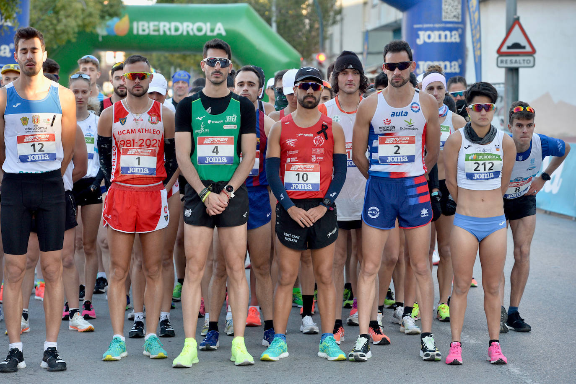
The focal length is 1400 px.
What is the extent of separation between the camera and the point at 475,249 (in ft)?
36.9

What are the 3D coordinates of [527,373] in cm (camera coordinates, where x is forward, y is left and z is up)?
(1043, -179, -136)

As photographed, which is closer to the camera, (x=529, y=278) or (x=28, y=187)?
(x=28, y=187)

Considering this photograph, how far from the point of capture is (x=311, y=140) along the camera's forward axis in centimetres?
1120

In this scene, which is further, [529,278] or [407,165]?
[529,278]

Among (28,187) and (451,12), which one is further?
(451,12)

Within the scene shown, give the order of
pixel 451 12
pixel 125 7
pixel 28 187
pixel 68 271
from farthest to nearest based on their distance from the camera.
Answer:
pixel 125 7, pixel 451 12, pixel 68 271, pixel 28 187

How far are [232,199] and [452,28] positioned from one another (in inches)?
917

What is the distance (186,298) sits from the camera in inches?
434

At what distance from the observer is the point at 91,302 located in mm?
14180

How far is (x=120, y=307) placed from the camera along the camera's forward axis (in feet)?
37.2

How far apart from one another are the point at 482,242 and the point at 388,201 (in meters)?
0.84

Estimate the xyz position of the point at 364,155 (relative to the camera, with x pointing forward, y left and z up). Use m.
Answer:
(11.95, -0.66, 0.32)

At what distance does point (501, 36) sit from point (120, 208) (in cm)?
5420

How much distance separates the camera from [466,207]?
37.0ft

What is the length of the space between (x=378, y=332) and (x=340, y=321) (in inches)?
13.7

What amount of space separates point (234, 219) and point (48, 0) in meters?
33.0

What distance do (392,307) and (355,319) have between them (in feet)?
5.66

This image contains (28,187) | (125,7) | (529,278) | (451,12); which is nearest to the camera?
(28,187)

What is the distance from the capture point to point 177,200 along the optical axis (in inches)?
502

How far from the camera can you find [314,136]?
1123 cm

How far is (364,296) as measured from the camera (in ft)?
37.8

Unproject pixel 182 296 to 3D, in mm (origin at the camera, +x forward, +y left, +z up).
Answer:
(11117, 839, -834)
